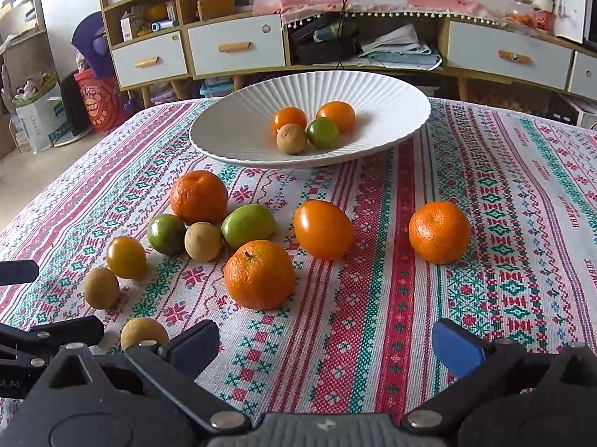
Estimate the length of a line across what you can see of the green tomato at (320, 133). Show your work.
Actual span ≈ 2.6 cm
Edge pixels: (307, 137), (338, 129)
Span in the image = √((338 - 307)² + (137 - 129)²) = 32 px
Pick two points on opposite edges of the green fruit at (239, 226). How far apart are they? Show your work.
Actual span ≈ 3.3 cm
Edge pixels: (221, 233), (272, 216)
Span in the image = √((272 - 221)² + (233 - 216)²) = 54 px
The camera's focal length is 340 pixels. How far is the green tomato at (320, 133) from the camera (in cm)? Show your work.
Distance from the camera = focal length × actual span / span in the image = 340 × 2.6 / 32 = 27.6 cm
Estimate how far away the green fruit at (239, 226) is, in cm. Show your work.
Distance from the camera = focal length × actual span / span in the image = 340 × 3.3 / 54 = 20.8 cm
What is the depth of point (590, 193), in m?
0.236
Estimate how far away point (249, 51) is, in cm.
100.8
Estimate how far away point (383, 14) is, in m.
0.875
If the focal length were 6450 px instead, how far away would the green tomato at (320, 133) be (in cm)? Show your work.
Distance from the camera = focal length × actual span / span in the image = 6450 × 2.6 / 32 = 524.1 cm
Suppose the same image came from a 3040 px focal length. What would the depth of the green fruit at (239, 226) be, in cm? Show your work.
Distance from the camera = focal length × actual span / span in the image = 3040 × 3.3 / 54 = 185.8 cm
